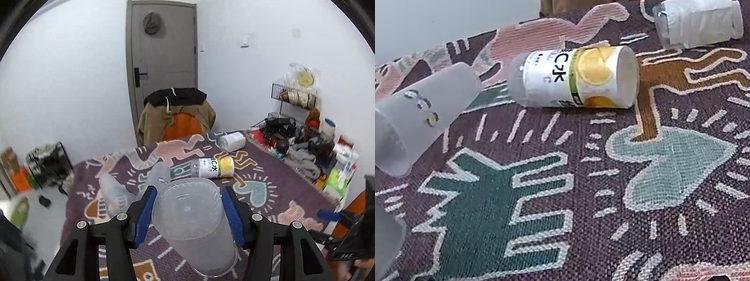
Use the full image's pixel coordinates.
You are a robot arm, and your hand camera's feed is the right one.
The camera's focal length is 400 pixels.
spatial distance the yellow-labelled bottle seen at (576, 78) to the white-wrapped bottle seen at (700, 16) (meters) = 0.18
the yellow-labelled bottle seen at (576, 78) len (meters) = 0.14
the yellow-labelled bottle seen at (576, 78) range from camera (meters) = 0.38
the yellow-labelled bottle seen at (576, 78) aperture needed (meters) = 0.06
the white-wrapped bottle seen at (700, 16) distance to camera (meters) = 0.43
